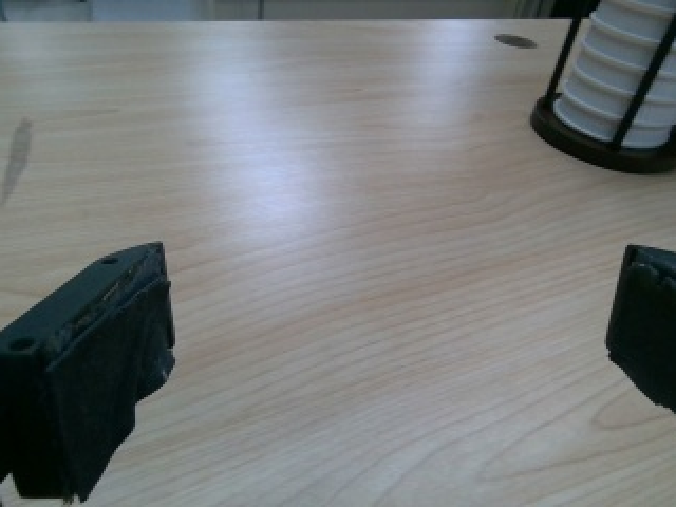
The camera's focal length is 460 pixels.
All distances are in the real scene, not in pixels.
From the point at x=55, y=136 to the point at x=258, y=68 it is 6.6 in.
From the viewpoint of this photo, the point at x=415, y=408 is 6.1 in away.
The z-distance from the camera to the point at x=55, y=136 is 10.4 in.
